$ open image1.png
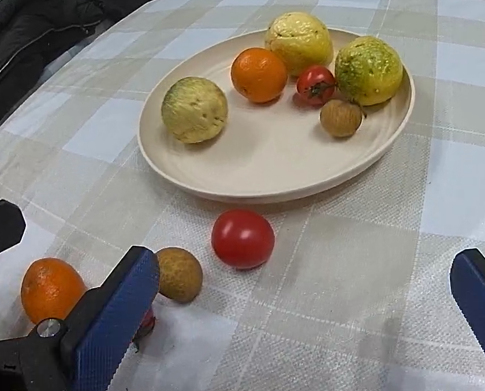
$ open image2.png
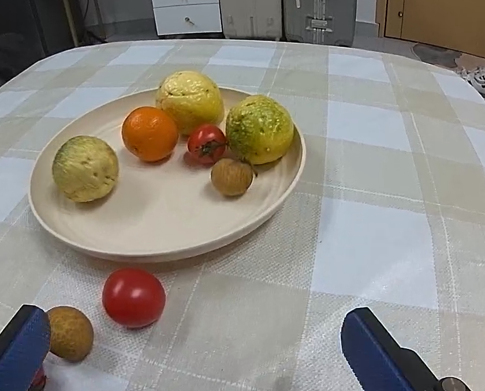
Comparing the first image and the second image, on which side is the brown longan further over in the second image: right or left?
left
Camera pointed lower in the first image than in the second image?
yes
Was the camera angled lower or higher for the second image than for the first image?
higher
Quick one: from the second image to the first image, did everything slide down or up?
up
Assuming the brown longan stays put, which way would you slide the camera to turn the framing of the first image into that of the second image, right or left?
right
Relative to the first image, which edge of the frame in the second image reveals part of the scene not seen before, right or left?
right
